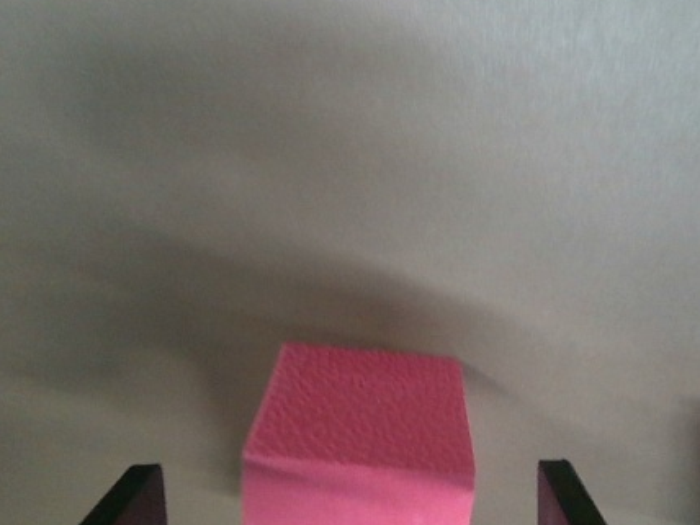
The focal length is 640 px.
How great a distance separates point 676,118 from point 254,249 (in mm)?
133

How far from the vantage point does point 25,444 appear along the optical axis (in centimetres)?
23.4

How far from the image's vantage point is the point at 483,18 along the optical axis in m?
0.173

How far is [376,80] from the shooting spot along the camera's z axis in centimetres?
18.1

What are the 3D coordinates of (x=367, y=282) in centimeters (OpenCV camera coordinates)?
(0.6, 0.6, 20.3)

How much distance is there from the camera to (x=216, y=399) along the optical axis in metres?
0.222

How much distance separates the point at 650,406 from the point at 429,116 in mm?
124

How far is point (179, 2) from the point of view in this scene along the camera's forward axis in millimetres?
178

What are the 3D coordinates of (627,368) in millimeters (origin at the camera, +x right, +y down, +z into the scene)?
(92, 35, 206)

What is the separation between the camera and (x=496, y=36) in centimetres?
17.4

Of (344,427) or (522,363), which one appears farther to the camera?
(522,363)

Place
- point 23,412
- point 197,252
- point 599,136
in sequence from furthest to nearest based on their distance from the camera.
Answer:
1. point 23,412
2. point 197,252
3. point 599,136

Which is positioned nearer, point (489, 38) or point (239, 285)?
point (489, 38)

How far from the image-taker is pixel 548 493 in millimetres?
137

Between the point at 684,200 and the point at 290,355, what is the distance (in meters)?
0.131

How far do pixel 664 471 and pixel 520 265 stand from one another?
0.095 meters

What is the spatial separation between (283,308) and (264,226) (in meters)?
0.028

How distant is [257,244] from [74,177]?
0.193 feet

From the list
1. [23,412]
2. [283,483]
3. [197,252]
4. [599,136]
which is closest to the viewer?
[283,483]

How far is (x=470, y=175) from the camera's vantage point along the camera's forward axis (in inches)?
7.42

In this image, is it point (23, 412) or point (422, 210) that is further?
point (23, 412)

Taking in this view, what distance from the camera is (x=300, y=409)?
0.585ft

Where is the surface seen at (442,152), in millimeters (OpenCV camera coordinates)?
(28, -33, 187)
